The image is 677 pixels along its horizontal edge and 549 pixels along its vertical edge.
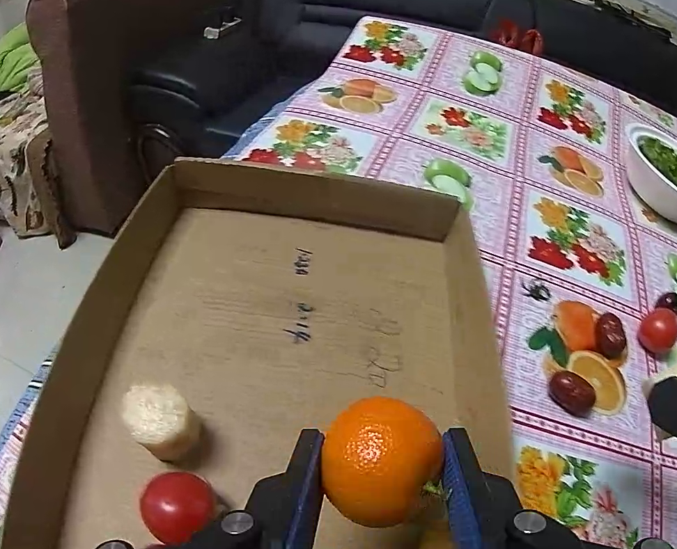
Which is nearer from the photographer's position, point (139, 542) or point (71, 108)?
point (139, 542)

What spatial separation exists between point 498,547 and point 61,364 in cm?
19.3

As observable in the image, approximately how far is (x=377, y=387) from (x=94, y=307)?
155 mm

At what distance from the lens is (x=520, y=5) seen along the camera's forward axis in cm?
114.5

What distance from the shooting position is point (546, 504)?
176 mm

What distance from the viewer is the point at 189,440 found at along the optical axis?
0.168m

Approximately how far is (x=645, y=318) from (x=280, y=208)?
271 mm

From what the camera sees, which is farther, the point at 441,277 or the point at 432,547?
the point at 441,277

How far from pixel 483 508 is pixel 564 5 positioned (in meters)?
1.633

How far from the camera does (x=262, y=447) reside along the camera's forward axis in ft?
0.605

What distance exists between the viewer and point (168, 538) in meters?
0.132

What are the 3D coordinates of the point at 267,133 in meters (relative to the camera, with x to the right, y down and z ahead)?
(-0.067, -0.133, 0.383)

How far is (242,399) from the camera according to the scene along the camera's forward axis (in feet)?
0.658

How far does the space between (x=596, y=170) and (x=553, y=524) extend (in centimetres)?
45.3

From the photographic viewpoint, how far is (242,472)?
0.573 feet

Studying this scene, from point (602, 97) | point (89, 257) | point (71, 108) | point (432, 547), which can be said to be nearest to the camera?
point (432, 547)

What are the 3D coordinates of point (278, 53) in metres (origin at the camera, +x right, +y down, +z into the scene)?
(-0.229, -0.797, 1.387)

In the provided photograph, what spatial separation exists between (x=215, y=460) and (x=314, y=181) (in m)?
0.181

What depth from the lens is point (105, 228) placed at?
1.346 meters

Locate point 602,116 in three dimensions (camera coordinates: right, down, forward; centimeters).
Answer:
(33.0, -21.7, 45.3)

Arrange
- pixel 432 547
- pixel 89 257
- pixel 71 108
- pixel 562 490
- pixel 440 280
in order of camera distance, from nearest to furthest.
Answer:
pixel 432 547 < pixel 562 490 < pixel 440 280 < pixel 71 108 < pixel 89 257

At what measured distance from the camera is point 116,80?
1078mm

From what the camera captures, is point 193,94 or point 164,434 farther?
point 193,94
